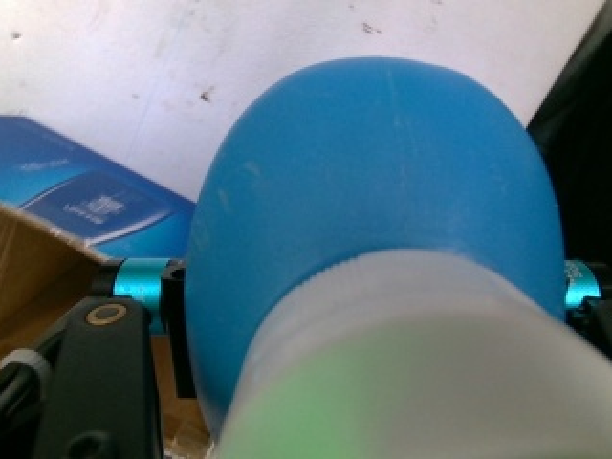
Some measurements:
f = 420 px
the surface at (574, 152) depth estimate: 16.1 in
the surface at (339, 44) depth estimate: 13.4 in
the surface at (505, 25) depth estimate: 13.3 in
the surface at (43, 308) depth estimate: 11.6 in
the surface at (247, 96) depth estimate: 13.7 in
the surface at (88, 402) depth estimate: 2.6 in
